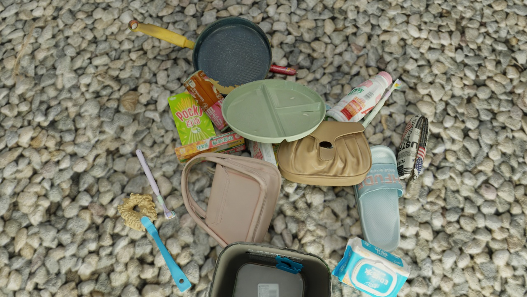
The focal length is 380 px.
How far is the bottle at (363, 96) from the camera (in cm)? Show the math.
Edges: (336, 120), (390, 75)
True size parallel to the image plane: about 17.3 cm
Size in pixels = sqrt((390 - 336)^2 + (120 - 75)^2) = 70 px
Distance from the camera = focal length * true size / size in pixels = 380 * 17.3 / 70 = 93.9 cm
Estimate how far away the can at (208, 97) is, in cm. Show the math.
Edges: (189, 77), (228, 126)
True size parallel to the image plane: about 15.0 cm
Size in pixels = sqrt((228 - 189)^2 + (126 - 77)^2) = 63 px
Distance from the camera = focal length * true size / size in pixels = 380 * 15.0 / 63 = 90.5 cm
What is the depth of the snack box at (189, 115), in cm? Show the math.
Edges: (183, 92), (199, 141)
True size parallel to the image plane: about 12.5 cm
Size in pixels = sqrt((199 - 183)^2 + (141 - 92)^2) = 52 px
Distance from the camera = focal length * true size / size in pixels = 380 * 12.5 / 52 = 91.3 cm
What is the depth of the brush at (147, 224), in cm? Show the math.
Edges: (132, 193), (182, 292)
True size parallel to the image plane: about 24.0 cm
Size in pixels = sqrt((182 - 132)^2 + (292 - 193)^2) = 111 px
Distance from the camera = focal length * true size / size in pixels = 380 * 24.0 / 111 = 82.2 cm
